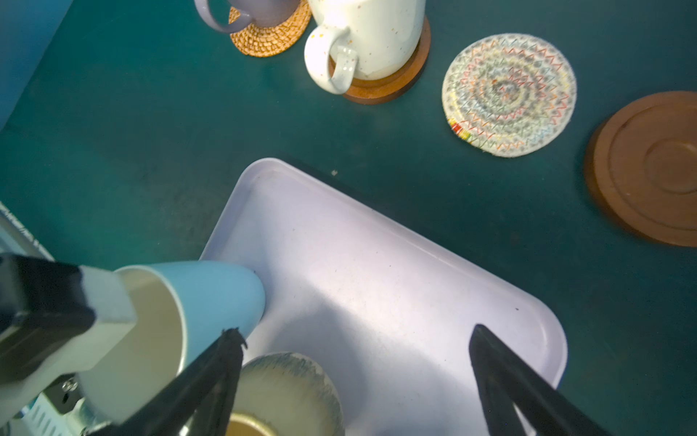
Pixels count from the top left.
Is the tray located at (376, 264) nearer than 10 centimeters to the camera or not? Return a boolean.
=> False
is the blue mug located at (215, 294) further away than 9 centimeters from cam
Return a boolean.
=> True
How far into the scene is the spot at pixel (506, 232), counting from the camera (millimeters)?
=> 207
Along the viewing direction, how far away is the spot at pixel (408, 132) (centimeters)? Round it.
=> 24
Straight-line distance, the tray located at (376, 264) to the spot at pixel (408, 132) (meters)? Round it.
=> 0.12
